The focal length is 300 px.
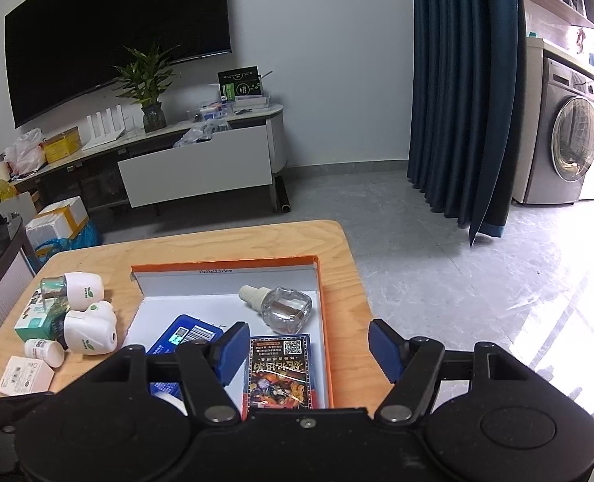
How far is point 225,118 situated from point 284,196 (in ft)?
1.512

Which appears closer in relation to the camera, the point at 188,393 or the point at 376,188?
the point at 188,393

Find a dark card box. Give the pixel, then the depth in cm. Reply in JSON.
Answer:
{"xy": [280, 375], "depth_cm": 22.5}

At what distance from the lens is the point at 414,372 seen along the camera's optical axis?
0.234 ft

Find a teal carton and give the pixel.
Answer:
[33, 319]

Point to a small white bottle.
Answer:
(44, 350)

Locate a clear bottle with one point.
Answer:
(280, 304)

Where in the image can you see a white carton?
[23, 378]

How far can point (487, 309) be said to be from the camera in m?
0.743

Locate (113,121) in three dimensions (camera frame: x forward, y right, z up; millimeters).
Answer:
(1250, -944, 626)

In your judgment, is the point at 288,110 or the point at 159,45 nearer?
the point at 159,45

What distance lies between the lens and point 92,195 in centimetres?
119.7

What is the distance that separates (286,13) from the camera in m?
1.116

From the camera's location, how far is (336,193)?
145.4cm

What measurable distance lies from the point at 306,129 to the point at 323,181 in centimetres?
29.6

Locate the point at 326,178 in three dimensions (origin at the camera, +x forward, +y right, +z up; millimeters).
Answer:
(1621, 157, 345)

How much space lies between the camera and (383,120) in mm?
1459

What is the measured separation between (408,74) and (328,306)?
1458 millimetres

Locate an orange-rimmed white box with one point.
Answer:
[320,319]

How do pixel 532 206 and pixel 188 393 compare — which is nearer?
pixel 188 393

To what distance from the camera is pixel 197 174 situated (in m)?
1.075

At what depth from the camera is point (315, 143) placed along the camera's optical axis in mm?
1530

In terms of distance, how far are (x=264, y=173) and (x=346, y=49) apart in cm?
77.6
